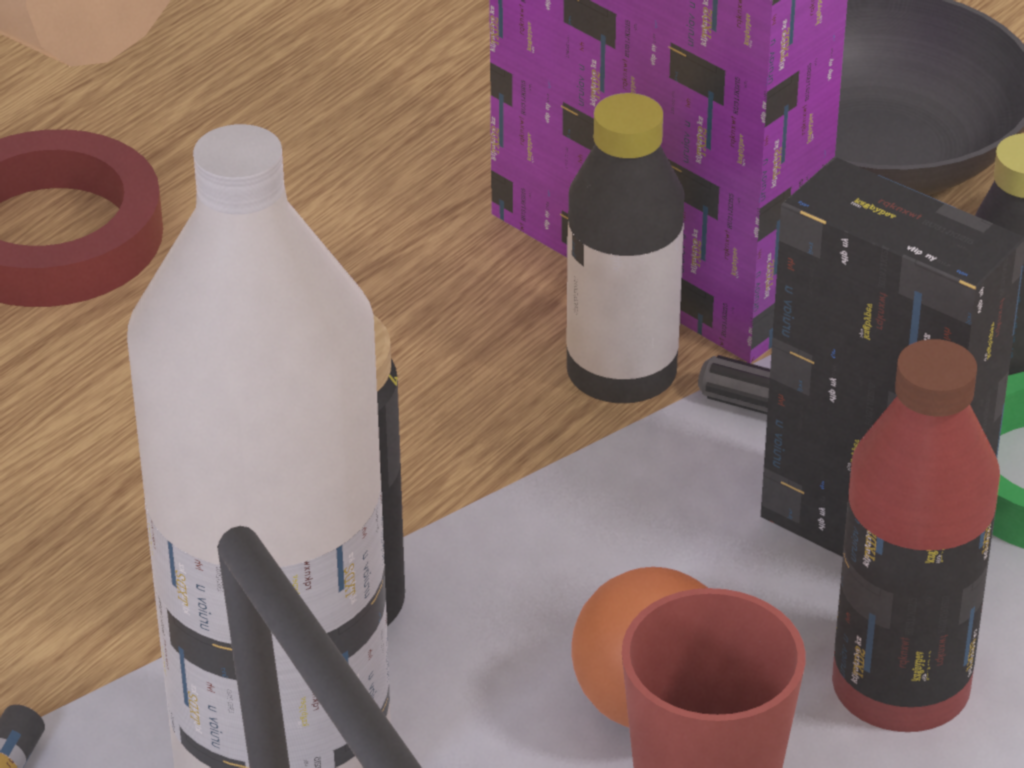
From where the camera is, is the surface at (529, 175) the more distant one compared to the surface at (911, 695)? Return a boolean.
Answer:
true
How far apart are the surface at (498, 766) and the bottle located at (916, 548) in real space, point to point?
Answer:
0.19 metres
Depth check: is the surface at (1018, 310) in front of the bottle located at (916, 548) from the camera's point of view? Return a boolean.
Answer:
false
What's the z-distance of the surface at (823, 239) from the camera?
Answer:
1.26 metres
what is distance of the box located at (856, 321) to the camera
Answer:
1.28 metres
